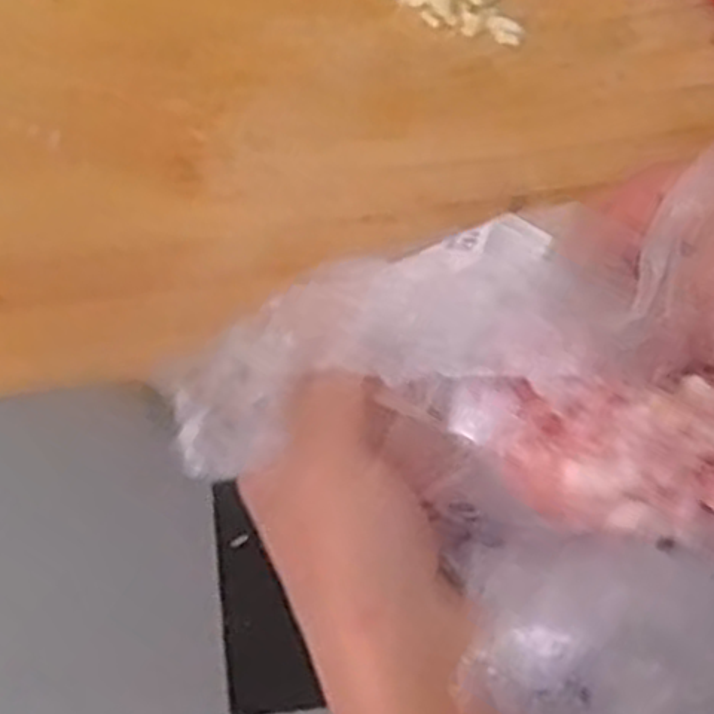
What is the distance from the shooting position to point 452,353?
25.2 cm

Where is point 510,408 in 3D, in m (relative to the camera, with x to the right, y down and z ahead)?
(0.036, 0.012, 0.244)

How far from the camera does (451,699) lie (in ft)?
0.826

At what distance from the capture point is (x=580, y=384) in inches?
9.61

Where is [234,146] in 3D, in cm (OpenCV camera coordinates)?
(-6.0, -10.3, 51.3)

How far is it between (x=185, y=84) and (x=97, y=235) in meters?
0.087

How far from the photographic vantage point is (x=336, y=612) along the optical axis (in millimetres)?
253

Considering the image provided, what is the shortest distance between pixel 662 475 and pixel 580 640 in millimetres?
43

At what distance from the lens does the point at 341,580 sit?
254 mm

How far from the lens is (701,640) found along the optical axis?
26.8cm

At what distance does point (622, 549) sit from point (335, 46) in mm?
340

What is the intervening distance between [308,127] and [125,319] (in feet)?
0.420

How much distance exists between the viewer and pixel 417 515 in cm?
26.8

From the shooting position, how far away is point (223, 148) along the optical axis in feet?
1.681

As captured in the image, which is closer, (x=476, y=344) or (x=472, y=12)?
(x=476, y=344)

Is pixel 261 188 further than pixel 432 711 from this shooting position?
Yes

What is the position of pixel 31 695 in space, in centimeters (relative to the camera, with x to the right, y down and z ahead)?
(-33.8, 35.2, 114.9)

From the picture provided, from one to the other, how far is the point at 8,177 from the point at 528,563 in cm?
35.3

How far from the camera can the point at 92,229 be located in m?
0.504

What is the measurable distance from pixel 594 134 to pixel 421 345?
0.290m

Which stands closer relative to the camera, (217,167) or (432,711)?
(432,711)
